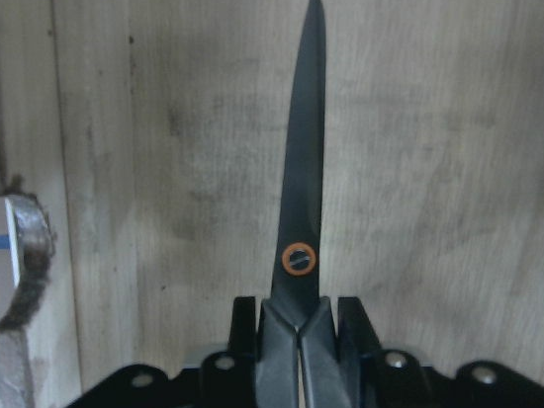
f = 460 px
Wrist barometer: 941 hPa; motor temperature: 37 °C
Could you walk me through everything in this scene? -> A black gripper holds a pair of closed scissors with dark blades and an orange ring around the pivot. Behind them is a pale, worn wooden surface with some darker smudges. At the left edge, part of a rounded object with a rough, brownish rim is visible.
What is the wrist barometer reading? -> 941 hPa
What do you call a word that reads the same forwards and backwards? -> It is called a palindrome.
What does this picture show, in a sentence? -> It shows a black robotic gripper holding dark-bladed scissors over a pale wooden surface.
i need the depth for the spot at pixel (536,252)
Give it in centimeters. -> Roughly 18.2 centimetres.
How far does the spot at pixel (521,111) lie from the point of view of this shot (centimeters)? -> Roughly 16.6 centimetres.
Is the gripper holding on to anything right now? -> Yes, it is holding a pair of closed scissors with dark blades.
